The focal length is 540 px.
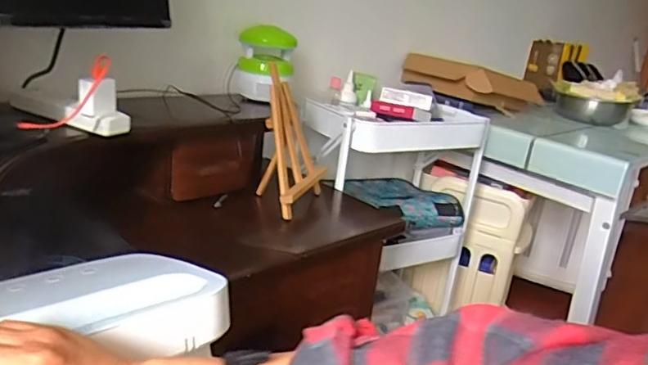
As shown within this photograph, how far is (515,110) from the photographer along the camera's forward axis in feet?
5.37

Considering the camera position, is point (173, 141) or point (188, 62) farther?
point (188, 62)

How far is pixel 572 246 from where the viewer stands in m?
2.01

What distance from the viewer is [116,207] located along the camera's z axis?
89.1cm

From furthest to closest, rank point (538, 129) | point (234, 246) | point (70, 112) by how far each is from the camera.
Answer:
point (538, 129) → point (234, 246) → point (70, 112)

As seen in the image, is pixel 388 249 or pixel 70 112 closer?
pixel 70 112

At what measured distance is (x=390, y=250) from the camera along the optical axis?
1319 millimetres

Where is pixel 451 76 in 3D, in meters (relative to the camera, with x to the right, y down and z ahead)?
(0.357, -0.297, 1.525)

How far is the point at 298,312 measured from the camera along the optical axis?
98.7 cm

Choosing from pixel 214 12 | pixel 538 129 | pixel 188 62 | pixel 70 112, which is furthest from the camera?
pixel 538 129

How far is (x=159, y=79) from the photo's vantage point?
141.9cm

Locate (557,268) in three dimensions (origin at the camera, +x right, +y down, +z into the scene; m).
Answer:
(0.888, 0.328, 2.066)

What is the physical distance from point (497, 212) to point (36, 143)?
51.63 inches

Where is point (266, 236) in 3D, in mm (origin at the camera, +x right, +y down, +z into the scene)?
(-101, 95, 952)

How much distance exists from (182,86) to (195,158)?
19.24 inches

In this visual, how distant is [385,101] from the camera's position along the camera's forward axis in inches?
54.26

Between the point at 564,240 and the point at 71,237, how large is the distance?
1714 mm

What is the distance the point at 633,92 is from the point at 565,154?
17.30 inches

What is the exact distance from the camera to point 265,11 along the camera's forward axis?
138.8 cm

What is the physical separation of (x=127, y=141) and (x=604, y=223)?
43.80 inches

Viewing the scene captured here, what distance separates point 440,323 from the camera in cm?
33.8

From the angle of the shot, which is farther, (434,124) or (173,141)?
(434,124)

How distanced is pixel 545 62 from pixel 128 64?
1545mm
